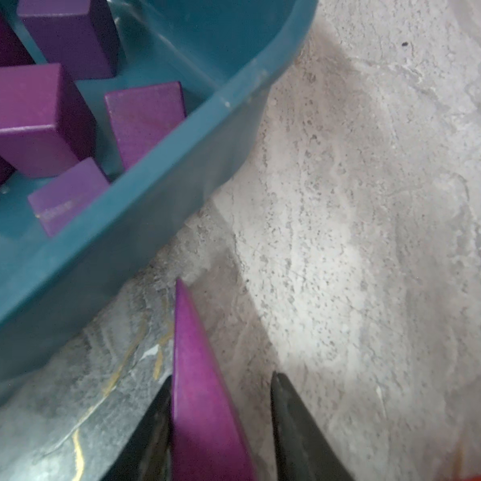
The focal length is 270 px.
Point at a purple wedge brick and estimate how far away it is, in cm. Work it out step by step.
Position in the image: (146, 111)
Edges: (113, 132), (185, 113)
Size in the image = √((185 - 113)² + (132 - 113)²) = 74 px
Actual size ≈ 2.9 cm
Distance from the camera = focal length × actual size / size in the image = 270 × 2.9 / 74 = 10.6 cm
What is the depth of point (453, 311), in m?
0.11
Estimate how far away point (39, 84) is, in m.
0.10
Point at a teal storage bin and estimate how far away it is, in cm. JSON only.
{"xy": [18, 286], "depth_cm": 4.5}
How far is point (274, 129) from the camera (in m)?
0.13
